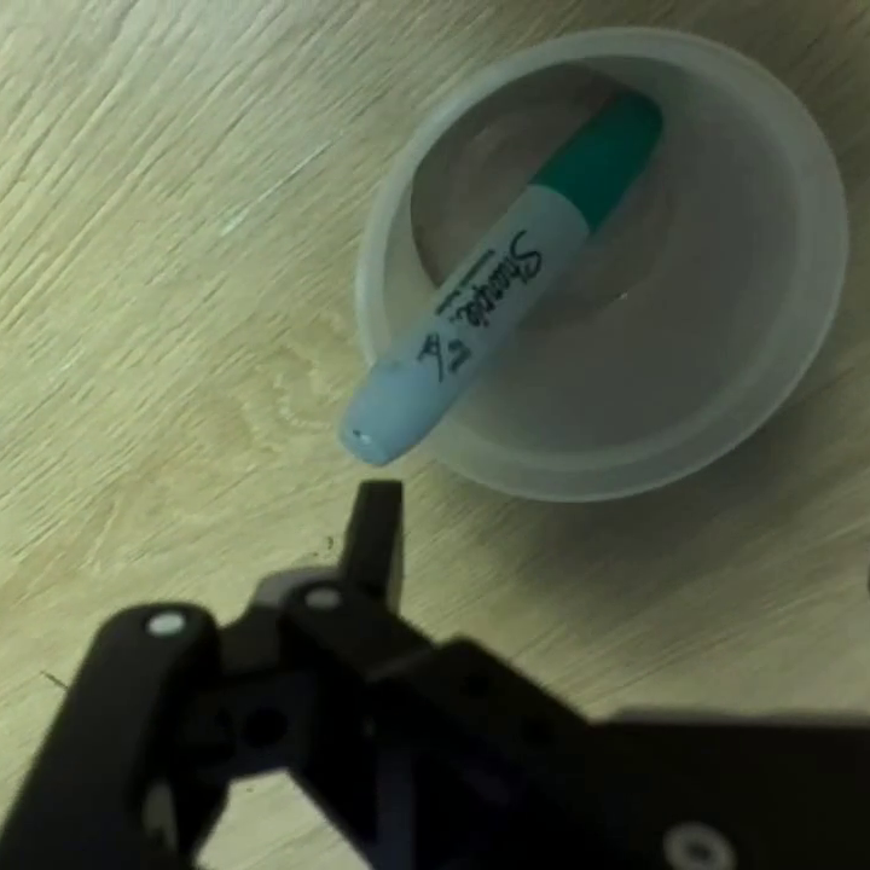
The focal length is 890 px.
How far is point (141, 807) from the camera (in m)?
0.081
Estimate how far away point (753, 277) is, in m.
0.278
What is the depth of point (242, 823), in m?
0.419
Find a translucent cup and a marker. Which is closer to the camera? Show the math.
Translucent cup: pixel (702, 351), depth ≈ 28.8 cm
Marker: pixel (499, 283), depth ≈ 23.4 cm
Compare the depths: 23.4 < 28.8
Closer: marker
